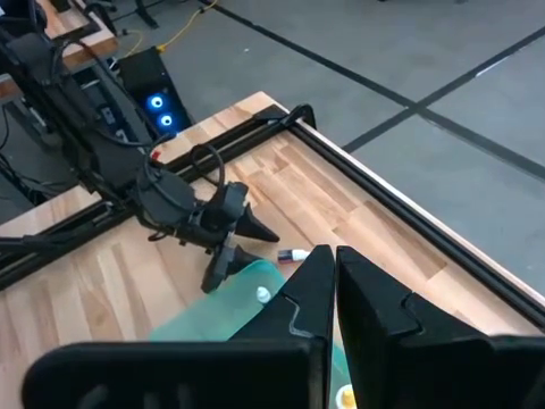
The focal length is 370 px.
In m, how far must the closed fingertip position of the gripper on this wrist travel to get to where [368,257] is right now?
0.469

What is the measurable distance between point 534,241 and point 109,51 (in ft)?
6.118

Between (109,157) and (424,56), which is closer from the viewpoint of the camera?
(109,157)

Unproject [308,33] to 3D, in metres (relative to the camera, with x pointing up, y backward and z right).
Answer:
(1.428, -3.063, 0.303)

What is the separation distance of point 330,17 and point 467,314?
325.1 cm

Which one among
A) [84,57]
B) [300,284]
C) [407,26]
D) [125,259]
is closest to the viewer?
[300,284]

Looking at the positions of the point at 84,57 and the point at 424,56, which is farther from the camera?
the point at 424,56

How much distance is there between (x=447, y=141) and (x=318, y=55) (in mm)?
1347

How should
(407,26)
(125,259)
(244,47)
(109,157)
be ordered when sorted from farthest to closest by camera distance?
1. (244,47)
2. (407,26)
3. (125,259)
4. (109,157)

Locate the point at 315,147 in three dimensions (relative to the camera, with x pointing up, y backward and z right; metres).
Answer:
(0.116, -0.747, 0.088)

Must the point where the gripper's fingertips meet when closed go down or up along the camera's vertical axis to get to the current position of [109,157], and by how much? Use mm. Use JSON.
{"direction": "up", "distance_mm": 79}

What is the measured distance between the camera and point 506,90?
201.9 cm

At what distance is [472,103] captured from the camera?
6.583 feet

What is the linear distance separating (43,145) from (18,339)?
206.3 centimetres

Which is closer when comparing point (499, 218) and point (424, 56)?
point (499, 218)

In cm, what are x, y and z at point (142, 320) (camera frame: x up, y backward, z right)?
(-17.6, -57.9, -19.5)

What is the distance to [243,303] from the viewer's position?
531 mm

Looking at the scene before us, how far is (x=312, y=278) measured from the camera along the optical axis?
81mm

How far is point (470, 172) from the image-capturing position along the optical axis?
169.2 cm

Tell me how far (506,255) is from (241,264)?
4.204 ft

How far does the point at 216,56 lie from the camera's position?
3.157m

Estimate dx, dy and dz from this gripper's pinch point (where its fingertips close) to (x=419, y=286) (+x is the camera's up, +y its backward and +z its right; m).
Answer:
(-0.097, -0.394, 0.186)

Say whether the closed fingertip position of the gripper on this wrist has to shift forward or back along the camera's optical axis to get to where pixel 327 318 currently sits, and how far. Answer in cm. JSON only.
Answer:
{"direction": "back", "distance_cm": 4.4}

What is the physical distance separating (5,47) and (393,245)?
1.807 ft

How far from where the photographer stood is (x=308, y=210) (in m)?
0.646

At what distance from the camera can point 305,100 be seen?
7.938 feet

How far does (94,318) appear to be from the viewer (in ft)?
1.975
